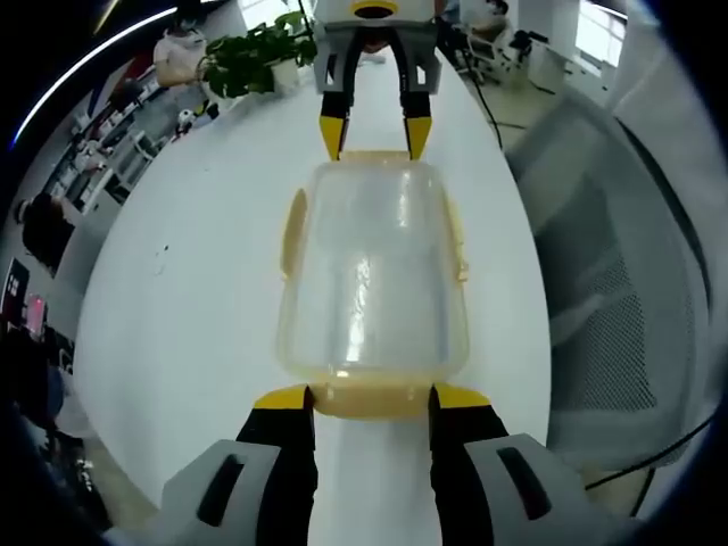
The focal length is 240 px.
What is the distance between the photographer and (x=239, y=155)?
415 mm

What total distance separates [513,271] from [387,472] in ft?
0.806

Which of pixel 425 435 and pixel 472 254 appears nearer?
pixel 425 435

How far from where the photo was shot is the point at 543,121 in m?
0.235

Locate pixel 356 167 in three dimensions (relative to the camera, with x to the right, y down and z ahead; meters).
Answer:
(-0.012, -0.094, 0.198)

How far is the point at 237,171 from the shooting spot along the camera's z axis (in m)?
0.387

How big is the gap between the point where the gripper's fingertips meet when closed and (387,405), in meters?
0.024

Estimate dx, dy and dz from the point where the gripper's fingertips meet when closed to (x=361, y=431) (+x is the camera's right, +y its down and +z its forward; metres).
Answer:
(-0.006, 0.095, 0.065)

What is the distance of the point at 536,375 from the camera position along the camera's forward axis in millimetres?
185

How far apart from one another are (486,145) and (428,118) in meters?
0.238

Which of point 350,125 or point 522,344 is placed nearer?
point 522,344

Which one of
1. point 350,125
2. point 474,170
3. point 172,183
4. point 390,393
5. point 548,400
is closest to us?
point 390,393

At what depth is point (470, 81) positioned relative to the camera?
1903 millimetres

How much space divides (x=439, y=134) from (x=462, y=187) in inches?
5.30

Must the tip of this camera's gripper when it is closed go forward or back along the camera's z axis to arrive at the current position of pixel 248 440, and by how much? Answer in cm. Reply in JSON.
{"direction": "back", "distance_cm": 6.6}

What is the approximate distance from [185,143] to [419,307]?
0.910 meters

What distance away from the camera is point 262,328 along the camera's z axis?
24.6cm

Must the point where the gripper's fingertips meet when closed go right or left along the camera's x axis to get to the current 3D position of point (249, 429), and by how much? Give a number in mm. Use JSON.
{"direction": "left", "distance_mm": 40}

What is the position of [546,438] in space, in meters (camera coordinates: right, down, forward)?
(0.181, 0.169, 0.154)

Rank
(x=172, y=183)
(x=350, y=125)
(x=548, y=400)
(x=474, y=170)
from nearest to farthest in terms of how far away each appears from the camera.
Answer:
(x=548, y=400)
(x=474, y=170)
(x=350, y=125)
(x=172, y=183)

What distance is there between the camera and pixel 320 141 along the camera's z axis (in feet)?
1.251

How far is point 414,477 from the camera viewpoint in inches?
6.41

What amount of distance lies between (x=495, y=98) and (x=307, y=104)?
242.5cm

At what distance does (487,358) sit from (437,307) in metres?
0.080

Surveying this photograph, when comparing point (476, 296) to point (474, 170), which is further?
point (474, 170)

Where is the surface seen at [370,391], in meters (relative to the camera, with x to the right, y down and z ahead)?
(0.000, 0.058, 0.110)

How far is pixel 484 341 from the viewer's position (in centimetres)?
21.0
